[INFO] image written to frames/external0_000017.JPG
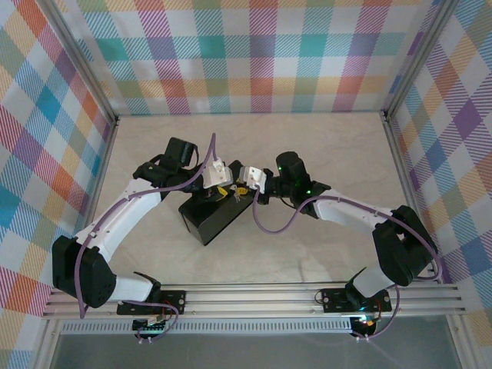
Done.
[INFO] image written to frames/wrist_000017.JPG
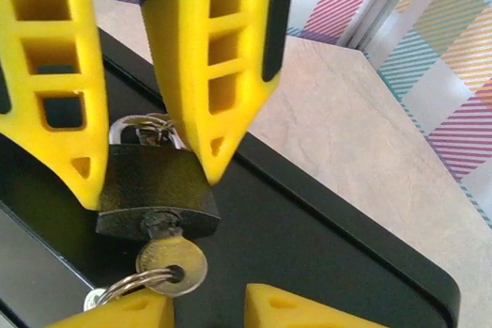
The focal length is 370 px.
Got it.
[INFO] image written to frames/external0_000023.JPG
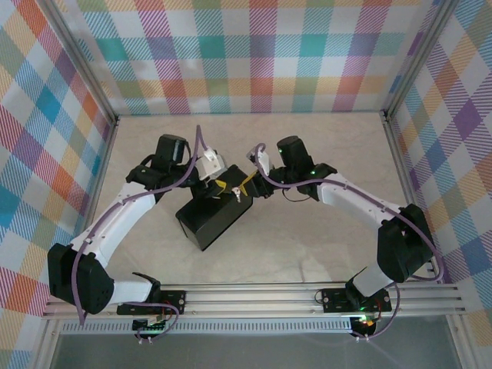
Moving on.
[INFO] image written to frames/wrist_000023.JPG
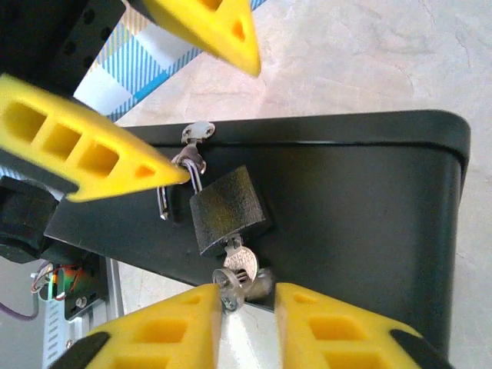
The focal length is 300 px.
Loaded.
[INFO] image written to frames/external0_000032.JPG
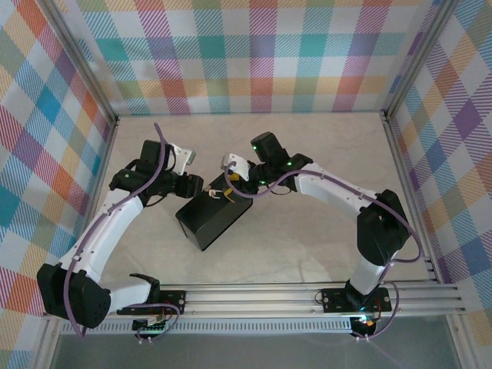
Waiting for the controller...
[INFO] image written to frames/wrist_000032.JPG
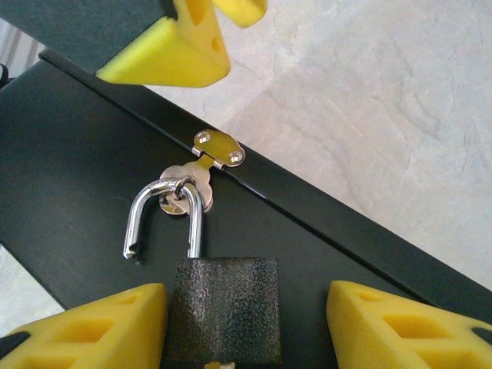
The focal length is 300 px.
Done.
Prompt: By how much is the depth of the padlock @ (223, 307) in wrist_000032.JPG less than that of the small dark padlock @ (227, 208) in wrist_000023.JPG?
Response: 0.042 metres.

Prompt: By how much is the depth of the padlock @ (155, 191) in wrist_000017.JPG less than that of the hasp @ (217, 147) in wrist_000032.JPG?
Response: 0.024 metres.

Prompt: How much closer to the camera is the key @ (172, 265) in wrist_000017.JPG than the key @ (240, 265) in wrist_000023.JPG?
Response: 0.025 metres.

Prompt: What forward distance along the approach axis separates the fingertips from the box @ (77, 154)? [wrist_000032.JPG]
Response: 0.050 metres.

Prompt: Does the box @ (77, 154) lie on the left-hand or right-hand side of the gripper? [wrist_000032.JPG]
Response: Left.

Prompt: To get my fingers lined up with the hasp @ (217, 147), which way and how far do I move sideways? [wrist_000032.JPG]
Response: Left: 0.011 metres.

